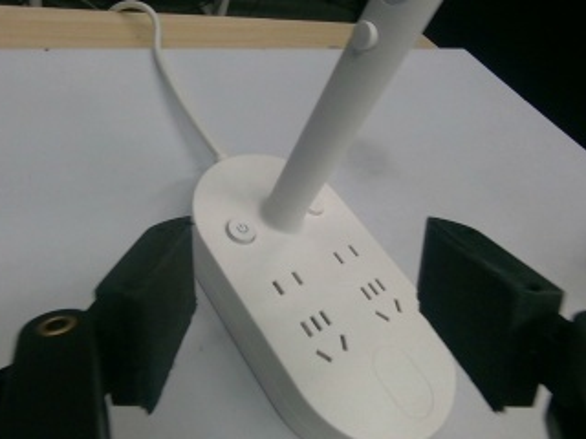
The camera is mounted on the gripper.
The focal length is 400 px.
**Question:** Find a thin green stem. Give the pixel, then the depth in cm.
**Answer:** There isn't a thin green stem in this view.

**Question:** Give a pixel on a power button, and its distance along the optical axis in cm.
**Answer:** (240, 229), 20.7 cm

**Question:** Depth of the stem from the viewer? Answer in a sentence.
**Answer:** The camera sees the stem at a depth of 17.4 cm.

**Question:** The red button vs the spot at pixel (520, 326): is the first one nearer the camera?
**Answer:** I can't see the red button here.

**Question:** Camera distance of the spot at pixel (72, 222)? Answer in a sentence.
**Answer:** The camera is separated from the spot at pixel (72, 222) by 20.9 cm.

